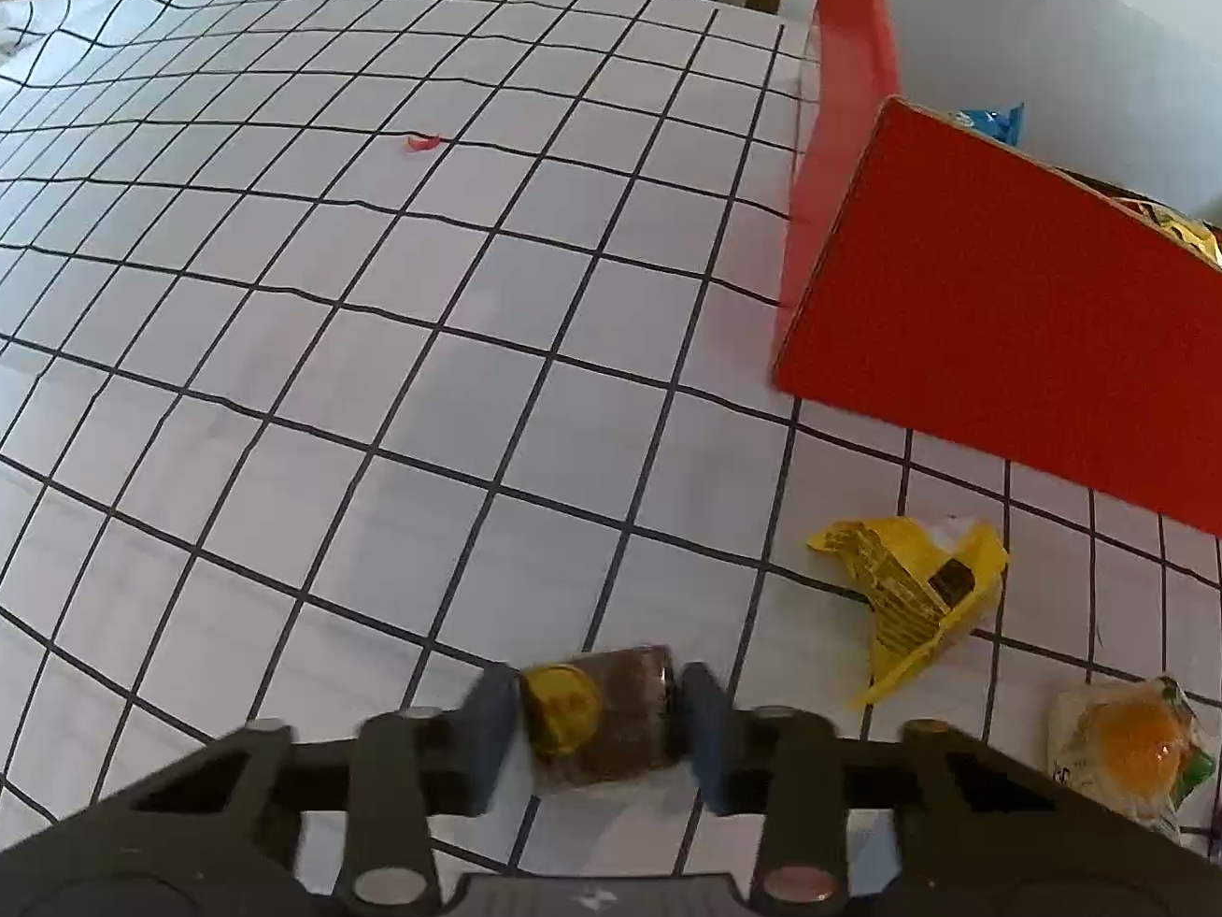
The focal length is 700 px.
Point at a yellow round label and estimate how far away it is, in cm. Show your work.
Pixel: (569, 706)
Edge pixels: (560, 665), (573, 752)
Apparent size = sqrt((573 - 560)**2 + (752 - 665)**2) = 88 px
True size ~ 1.8 cm
Depth = focal length * true size / apparent size = 700 * 1.8 / 88 = 14.3 cm
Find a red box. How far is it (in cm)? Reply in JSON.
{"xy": [964, 293], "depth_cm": 14.7}
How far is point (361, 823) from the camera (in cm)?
6.9
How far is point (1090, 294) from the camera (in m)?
0.129
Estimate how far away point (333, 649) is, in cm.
17.2
